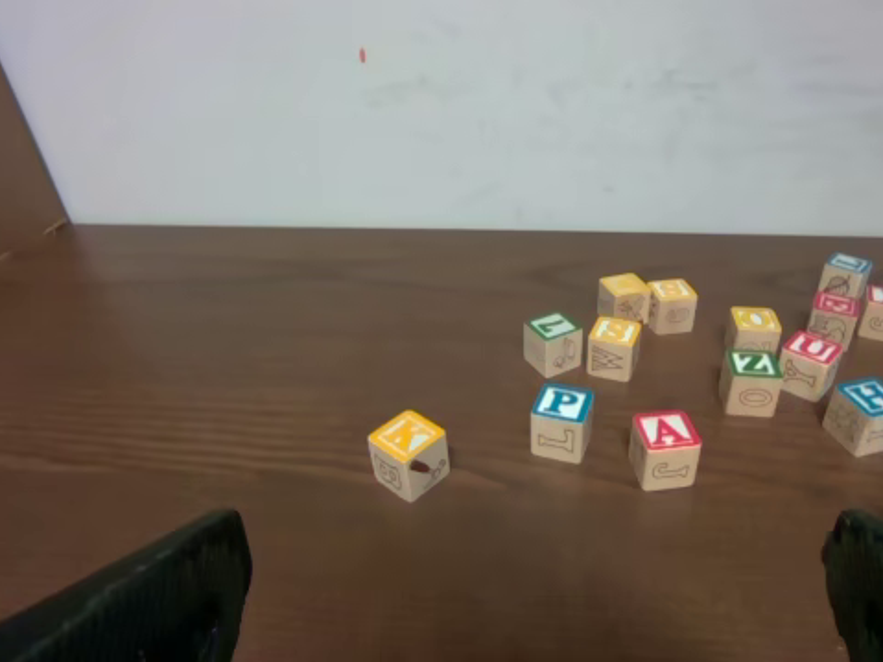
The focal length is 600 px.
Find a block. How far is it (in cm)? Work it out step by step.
Position in the image: (408, 441)
Endpoints: (376, 477), (445, 431)
Size in pixels = √((445 - 376)² + (477 - 431)²) = 83 px
True size ≈ 4.6 cm
Depth = focal length × true size / size in pixels = 600 × 4.6 / 83 = 33.3 cm
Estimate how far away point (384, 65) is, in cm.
54.6
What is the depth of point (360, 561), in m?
0.28
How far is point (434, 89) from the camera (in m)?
0.56
